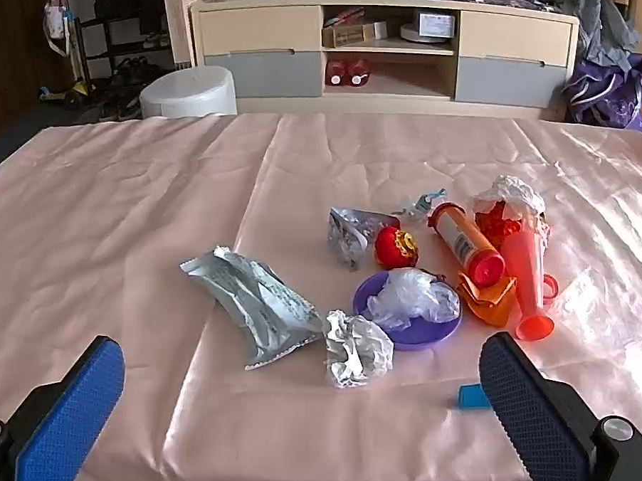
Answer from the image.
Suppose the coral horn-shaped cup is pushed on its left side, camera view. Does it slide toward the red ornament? No.
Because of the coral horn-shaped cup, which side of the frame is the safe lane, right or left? Left.
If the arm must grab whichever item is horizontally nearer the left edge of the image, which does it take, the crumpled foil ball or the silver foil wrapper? The silver foil wrapper.
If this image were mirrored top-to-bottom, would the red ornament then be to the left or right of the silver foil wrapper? Right.
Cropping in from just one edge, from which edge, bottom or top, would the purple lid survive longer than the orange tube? Top.
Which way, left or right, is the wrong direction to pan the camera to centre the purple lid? Left.
